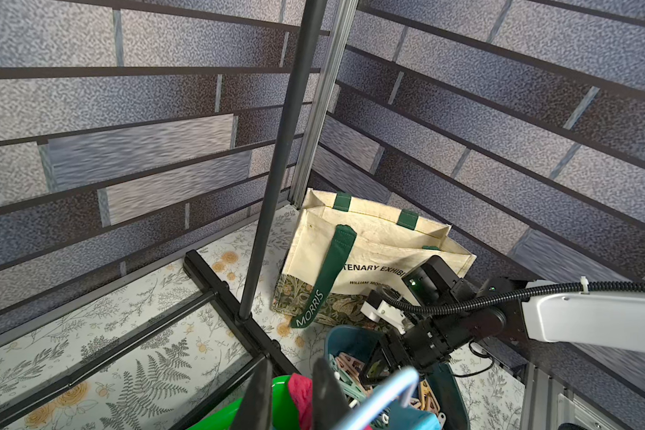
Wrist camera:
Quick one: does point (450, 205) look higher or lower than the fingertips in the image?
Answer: higher
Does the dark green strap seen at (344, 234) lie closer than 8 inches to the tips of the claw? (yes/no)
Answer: no
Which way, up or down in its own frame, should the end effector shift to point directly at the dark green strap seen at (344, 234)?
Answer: down
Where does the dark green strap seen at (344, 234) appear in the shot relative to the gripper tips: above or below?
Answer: above
